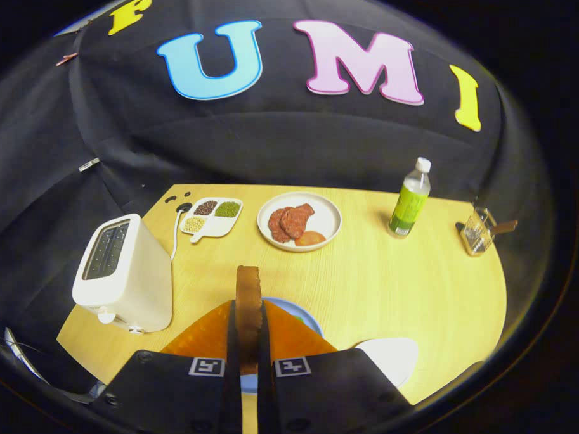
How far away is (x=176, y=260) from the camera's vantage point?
42.5cm

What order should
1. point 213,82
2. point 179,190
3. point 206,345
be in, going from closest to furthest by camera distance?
1. point 206,345
2. point 213,82
3. point 179,190

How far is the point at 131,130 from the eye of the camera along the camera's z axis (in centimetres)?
57.1

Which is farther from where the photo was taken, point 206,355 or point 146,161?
point 146,161

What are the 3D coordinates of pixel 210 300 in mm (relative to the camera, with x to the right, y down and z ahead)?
(-145, 185, 347)

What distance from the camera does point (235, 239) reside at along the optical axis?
1.567ft

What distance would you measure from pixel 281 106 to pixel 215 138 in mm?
247

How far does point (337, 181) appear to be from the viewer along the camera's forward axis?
66.8cm

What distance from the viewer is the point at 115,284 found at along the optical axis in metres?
0.198

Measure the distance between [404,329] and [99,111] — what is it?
1.258 m

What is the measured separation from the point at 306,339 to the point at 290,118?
590 millimetres

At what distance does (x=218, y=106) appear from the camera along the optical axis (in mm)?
512

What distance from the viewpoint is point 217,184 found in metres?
0.694

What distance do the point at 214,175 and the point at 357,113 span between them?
54.7 cm

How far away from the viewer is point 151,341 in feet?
0.851

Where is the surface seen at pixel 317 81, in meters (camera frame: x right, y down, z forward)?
(0.094, -0.407, 0.434)

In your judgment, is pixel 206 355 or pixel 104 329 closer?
pixel 206 355

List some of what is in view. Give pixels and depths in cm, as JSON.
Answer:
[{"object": "blue plate", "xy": [305, 317], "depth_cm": 30.9}]
